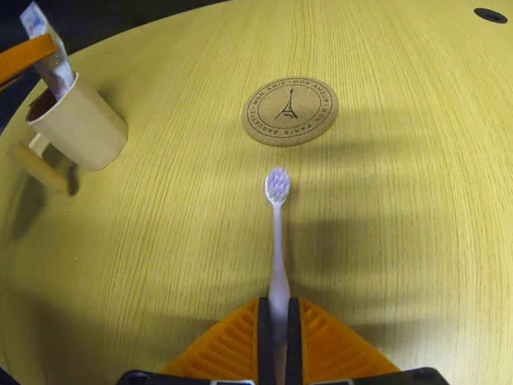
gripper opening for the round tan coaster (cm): 9
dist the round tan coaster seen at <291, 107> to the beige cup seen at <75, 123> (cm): 22
